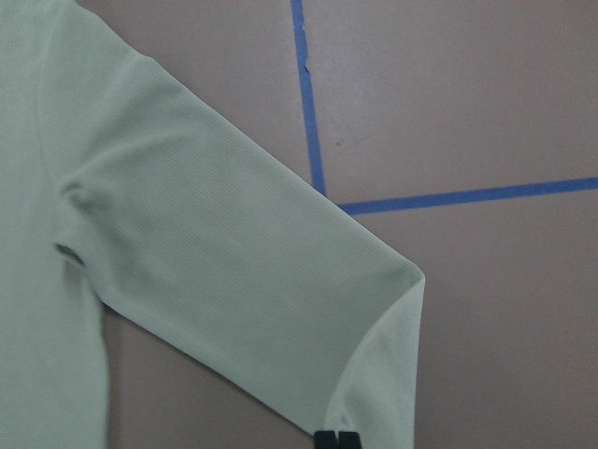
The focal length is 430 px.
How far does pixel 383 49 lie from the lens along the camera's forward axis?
0.383m

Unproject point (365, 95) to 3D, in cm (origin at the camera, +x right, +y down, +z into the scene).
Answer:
(5.6, -10.9, 37.1)

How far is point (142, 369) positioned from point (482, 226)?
28.1 cm

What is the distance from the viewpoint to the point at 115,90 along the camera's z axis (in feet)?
1.222

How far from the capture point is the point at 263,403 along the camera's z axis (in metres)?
0.310

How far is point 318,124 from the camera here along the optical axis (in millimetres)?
365

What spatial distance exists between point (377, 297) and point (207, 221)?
14.5 centimetres

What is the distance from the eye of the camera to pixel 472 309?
0.326m

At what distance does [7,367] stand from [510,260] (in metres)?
0.386

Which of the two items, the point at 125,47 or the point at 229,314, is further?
the point at 125,47

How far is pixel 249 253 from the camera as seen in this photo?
13.25 inches

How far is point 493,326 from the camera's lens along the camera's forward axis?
1.060 feet

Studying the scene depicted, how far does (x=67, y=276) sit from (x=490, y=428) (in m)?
0.331

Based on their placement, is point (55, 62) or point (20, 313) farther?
point (55, 62)

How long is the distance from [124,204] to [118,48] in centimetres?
14.6

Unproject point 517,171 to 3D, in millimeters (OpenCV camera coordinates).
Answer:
(178, -42, 354)

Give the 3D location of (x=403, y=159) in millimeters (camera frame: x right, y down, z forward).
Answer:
(85, -52, 357)

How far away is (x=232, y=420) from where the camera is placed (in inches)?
12.06

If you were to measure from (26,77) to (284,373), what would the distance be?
33.4 centimetres

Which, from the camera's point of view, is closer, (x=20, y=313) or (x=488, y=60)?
(x=20, y=313)

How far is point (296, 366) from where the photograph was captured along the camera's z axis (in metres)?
0.315
